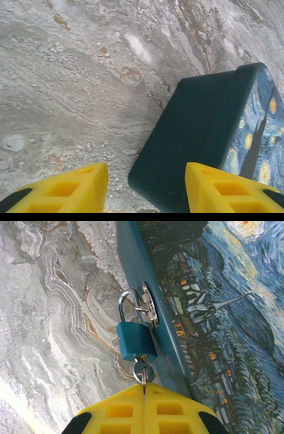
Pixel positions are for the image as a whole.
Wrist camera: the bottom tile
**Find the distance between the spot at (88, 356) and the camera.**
14 cm

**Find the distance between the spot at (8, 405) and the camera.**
13 cm

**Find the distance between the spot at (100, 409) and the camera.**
7 cm

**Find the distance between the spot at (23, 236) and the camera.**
15 cm

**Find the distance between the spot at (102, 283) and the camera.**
15 cm

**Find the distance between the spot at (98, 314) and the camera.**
15 cm

